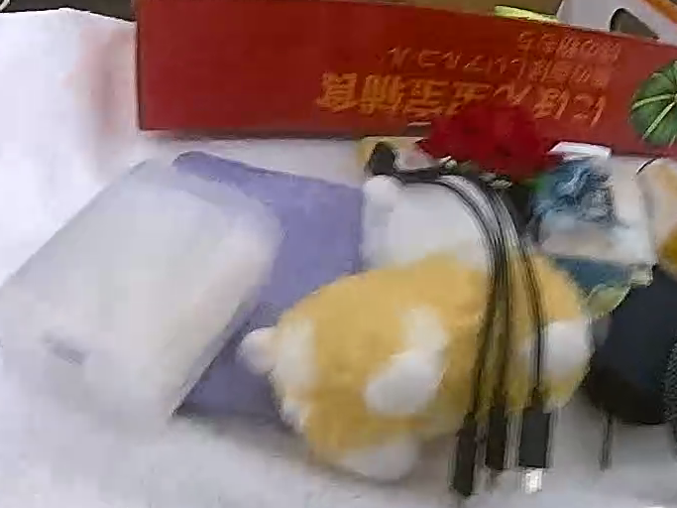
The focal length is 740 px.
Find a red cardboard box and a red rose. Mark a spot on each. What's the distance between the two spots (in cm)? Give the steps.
Red cardboard box: at (396, 36), depth ≈ 31.7 cm
Red rose: at (496, 139), depth ≈ 29.3 cm
Offset in the image plane ≈ 6.9 cm
Depth offset = 31.7 − 29.3 = 2.4 cm
Straight-line distance = √(offset in the image plane² + depth offset²) = √(6.9² + 2.4²) = 7.3 cm
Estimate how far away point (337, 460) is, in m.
0.214
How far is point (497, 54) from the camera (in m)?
0.334
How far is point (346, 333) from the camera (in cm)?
20.2
